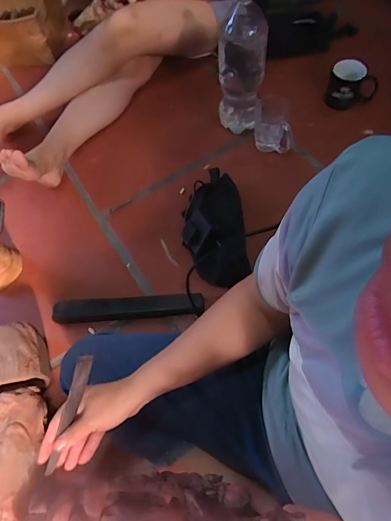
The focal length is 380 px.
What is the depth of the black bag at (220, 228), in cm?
82.2
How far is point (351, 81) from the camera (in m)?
0.91
